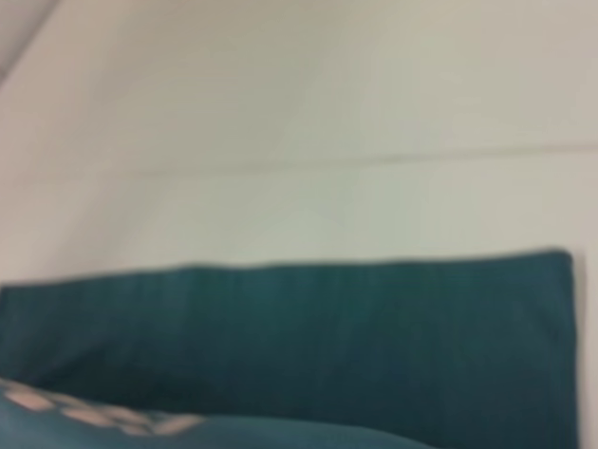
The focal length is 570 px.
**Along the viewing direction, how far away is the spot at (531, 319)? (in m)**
0.326

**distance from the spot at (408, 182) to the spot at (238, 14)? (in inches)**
14.2

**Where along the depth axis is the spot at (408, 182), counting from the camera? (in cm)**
43.9

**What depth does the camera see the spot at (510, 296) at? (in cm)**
33.9

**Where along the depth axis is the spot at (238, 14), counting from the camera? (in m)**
0.683

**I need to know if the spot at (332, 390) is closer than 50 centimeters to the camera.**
yes

